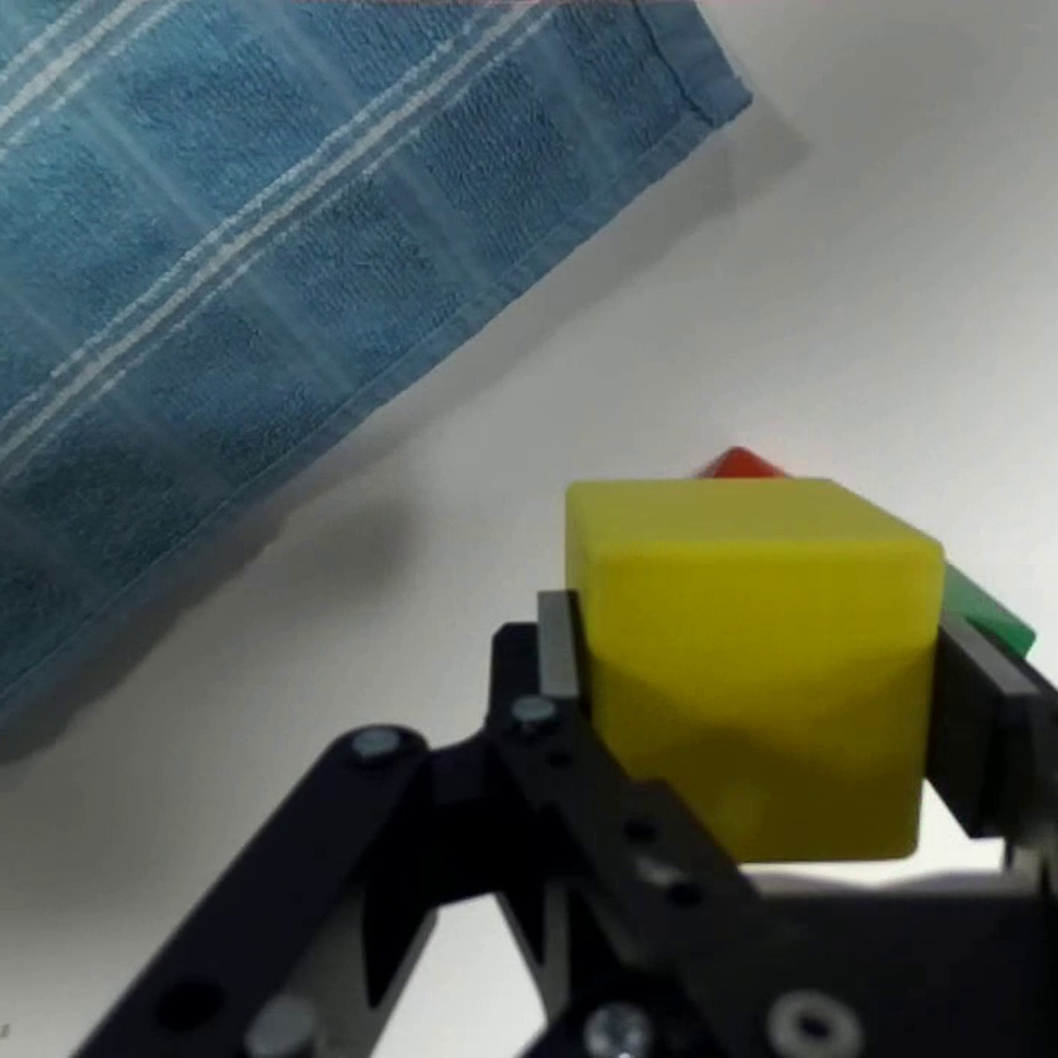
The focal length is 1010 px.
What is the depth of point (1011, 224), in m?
0.316
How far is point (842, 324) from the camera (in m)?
0.319
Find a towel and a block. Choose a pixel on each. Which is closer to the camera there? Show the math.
Towel: pixel (50, 247), depth ~ 26.1 cm
Block: pixel (756, 582), depth ~ 14.0 cm
Comparison: 14.0 < 26.1
Answer: block
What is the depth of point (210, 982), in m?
0.083
